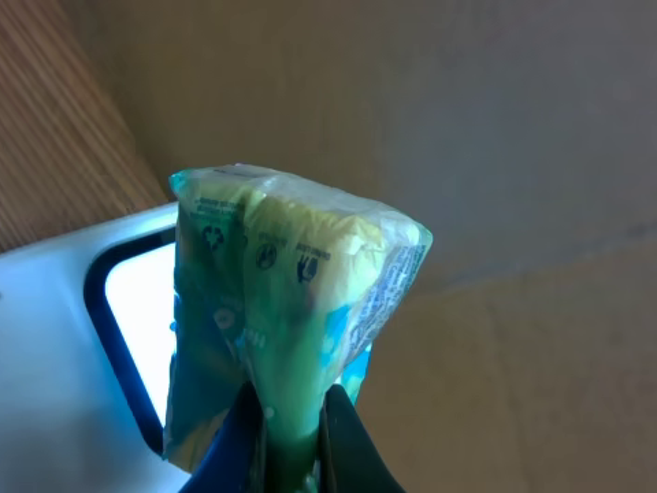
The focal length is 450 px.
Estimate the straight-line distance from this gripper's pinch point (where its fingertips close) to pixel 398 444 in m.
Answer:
0.213

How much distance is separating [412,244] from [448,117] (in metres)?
0.135

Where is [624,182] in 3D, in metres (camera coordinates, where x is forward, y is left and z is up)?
(0.189, -0.123, 0.026)

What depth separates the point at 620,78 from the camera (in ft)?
0.579

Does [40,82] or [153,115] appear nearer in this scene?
[40,82]

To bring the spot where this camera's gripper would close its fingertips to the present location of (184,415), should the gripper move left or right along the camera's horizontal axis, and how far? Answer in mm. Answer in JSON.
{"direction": "left", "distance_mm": 29}

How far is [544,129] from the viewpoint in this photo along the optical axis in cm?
19.2

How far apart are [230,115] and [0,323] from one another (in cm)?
15.6

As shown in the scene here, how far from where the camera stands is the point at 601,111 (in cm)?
18.3

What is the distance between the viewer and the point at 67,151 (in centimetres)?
20.6

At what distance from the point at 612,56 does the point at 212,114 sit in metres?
0.188

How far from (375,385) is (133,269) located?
0.588 ft

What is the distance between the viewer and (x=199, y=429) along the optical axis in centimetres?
10.0

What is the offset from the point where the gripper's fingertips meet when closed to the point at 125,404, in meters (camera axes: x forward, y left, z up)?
(0.034, 0.055, -0.013)

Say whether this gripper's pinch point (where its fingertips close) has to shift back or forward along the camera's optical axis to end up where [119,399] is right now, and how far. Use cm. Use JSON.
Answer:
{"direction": "forward", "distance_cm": 3.3}

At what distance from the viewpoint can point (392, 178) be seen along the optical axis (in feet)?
0.731

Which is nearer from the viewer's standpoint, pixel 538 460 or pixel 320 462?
pixel 320 462

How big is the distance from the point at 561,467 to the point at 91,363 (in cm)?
24.7

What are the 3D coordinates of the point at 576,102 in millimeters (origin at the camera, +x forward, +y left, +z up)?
(184, -101, 59)

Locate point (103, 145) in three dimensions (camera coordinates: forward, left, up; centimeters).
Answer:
(22.5, 11.8, 5.3)

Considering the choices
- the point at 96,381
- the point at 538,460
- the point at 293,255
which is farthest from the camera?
the point at 538,460

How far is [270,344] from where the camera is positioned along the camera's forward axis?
8.0 cm

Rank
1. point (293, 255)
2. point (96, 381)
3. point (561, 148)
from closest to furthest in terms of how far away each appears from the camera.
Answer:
point (293, 255) → point (96, 381) → point (561, 148)

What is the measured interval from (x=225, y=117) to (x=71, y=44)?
0.089 m

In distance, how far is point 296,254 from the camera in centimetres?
7.8

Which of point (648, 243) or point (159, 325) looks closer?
point (159, 325)

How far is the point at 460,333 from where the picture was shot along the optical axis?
240mm
